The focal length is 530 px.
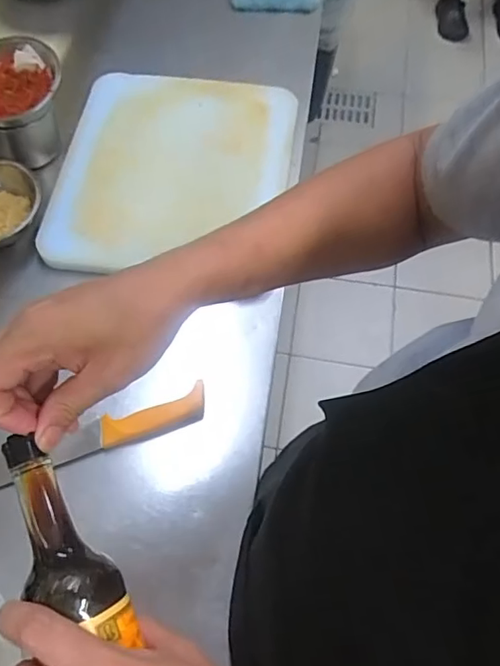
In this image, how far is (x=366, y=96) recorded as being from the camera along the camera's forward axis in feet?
7.082

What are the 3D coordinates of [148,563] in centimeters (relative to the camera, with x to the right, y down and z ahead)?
(-12.2, 26.8, 58.1)

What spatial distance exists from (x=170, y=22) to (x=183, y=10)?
35mm

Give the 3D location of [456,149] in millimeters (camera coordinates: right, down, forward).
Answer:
(126, -115, 366)

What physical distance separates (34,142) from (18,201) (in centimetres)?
9.6

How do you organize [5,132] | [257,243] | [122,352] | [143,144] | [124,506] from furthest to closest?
[143,144], [5,132], [124,506], [257,243], [122,352]

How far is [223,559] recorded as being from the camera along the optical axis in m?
0.583

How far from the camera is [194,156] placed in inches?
33.65

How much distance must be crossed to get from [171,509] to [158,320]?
37.2cm

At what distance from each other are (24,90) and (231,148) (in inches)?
12.94

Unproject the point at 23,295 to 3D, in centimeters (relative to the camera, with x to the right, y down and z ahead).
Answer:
(-33.2, -5.3, 72.1)

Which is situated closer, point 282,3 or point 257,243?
point 257,243

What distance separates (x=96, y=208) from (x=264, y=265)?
0.515m

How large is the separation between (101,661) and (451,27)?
263.1cm

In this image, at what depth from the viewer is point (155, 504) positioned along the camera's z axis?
601 millimetres

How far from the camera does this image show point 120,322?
0.945 ft

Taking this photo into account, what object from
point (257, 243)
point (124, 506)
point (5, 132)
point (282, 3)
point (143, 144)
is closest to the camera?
point (257, 243)

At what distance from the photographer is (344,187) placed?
40.5cm

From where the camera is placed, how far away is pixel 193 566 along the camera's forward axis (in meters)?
0.583

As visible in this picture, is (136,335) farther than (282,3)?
No

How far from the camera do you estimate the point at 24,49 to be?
0.768 metres

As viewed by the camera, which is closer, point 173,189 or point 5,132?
point 5,132

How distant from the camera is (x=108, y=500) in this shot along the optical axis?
1.970 feet
